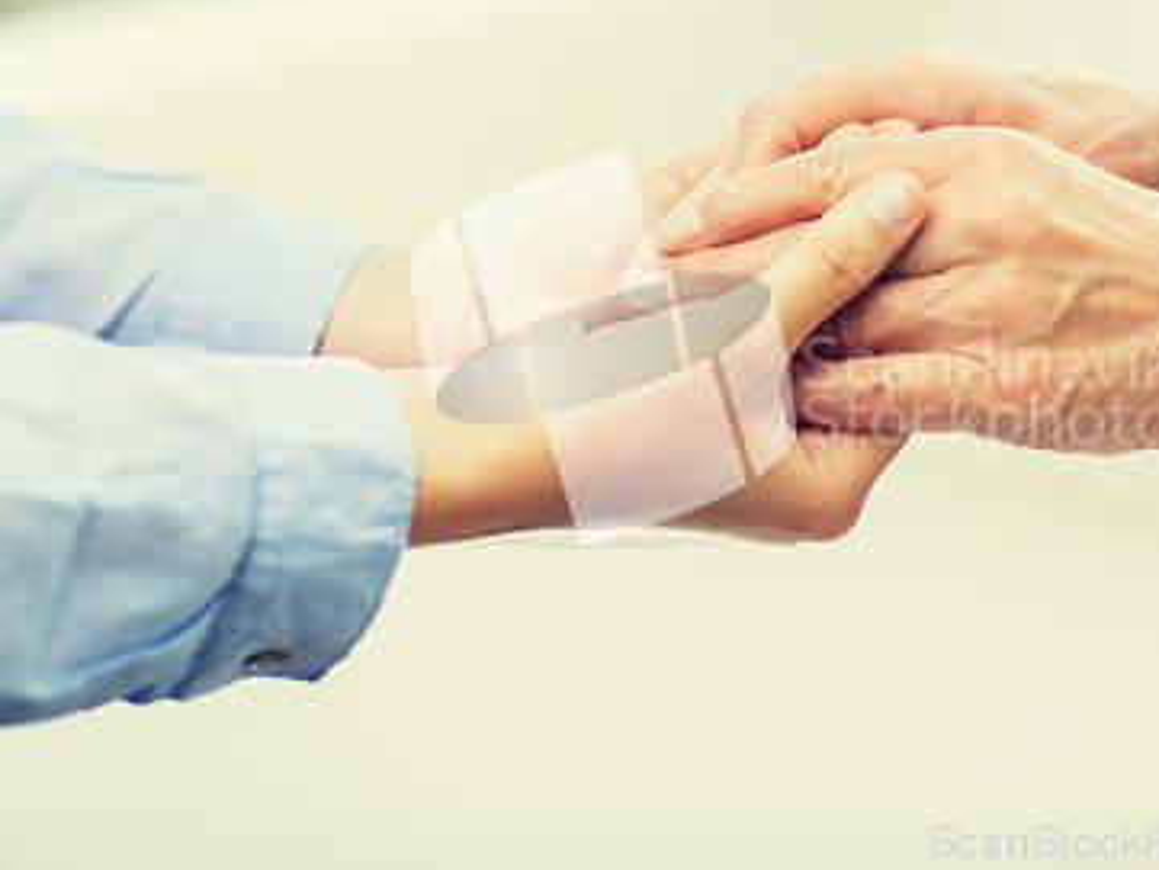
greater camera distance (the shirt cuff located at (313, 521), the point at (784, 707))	The point at (784, 707).
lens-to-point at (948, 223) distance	0.649 m.
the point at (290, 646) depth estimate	0.555 m.
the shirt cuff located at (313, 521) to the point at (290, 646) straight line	0.039 m.
